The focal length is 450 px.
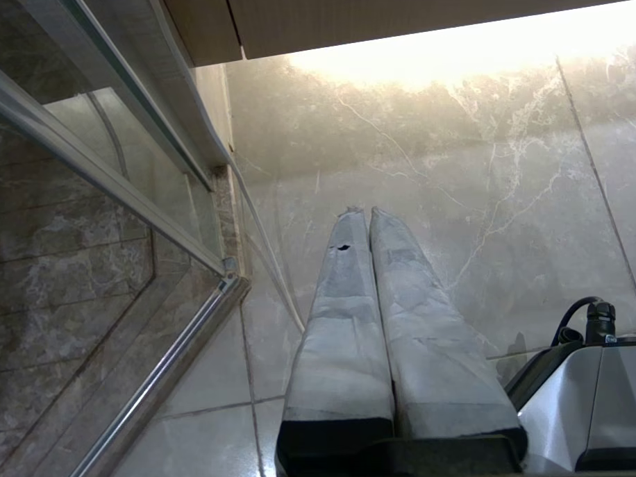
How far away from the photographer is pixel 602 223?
623 millimetres

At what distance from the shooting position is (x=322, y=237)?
615 mm

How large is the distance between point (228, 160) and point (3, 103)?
1.294ft

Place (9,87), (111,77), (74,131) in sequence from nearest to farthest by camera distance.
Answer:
1. (9,87)
2. (74,131)
3. (111,77)

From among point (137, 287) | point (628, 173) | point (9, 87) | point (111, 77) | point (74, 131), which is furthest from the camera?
point (628, 173)

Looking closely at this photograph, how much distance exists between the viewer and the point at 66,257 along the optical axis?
0.576 metres

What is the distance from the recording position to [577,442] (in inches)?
13.21

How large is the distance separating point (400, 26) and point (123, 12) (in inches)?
10.24

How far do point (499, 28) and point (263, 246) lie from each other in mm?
504

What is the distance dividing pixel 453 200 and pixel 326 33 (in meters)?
0.295

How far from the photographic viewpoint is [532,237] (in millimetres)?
617

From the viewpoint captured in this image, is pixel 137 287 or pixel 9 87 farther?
pixel 137 287

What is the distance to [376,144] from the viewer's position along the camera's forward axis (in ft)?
2.160

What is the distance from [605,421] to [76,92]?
0.440 meters

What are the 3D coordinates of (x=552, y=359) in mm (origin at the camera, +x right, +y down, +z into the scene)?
(189, 98, 361)

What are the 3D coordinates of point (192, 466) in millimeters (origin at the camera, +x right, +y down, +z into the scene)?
(-148, 267, 520)

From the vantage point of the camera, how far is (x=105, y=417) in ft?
1.680

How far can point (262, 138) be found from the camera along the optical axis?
2.152ft

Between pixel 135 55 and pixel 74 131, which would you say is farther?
pixel 135 55

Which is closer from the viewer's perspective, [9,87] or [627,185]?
[9,87]

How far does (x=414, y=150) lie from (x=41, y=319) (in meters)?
0.538

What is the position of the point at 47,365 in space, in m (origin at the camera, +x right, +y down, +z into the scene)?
(-0.321, 0.150, 0.530)

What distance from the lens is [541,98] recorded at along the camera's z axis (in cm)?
68.4
